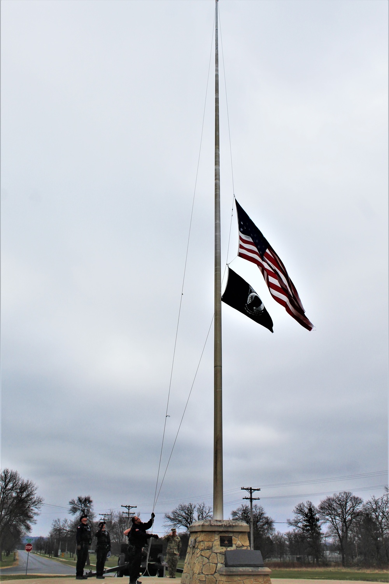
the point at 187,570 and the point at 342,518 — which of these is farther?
the point at 342,518

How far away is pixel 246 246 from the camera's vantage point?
12562mm

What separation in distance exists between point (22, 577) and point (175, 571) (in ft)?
21.7

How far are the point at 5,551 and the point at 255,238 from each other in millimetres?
55069

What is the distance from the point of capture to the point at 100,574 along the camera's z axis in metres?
12.1

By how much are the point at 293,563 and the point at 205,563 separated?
182 ft

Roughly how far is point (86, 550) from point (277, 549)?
67.4m

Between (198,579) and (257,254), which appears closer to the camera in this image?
(198,579)

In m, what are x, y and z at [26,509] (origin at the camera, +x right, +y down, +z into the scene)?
(-16.05, 20.78, 45.47)

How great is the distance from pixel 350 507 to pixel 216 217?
2430 inches

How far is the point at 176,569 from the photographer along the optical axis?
560 inches

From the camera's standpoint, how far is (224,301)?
1204 centimetres

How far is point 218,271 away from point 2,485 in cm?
4164

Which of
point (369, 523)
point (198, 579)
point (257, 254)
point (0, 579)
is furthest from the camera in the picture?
point (369, 523)

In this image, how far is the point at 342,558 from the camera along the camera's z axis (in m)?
58.7

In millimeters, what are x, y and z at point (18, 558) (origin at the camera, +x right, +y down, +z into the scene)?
(-22933, 34614, 61812)

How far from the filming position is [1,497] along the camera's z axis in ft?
146

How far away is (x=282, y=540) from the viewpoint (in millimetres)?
72750

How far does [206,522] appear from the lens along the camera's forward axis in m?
10.4

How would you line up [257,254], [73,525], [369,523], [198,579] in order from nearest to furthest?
[198,579] < [257,254] < [369,523] < [73,525]

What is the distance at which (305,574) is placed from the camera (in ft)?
79.1

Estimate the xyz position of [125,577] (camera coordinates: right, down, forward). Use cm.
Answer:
(-213, 876, 1462)

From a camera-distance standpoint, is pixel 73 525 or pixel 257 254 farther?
pixel 73 525
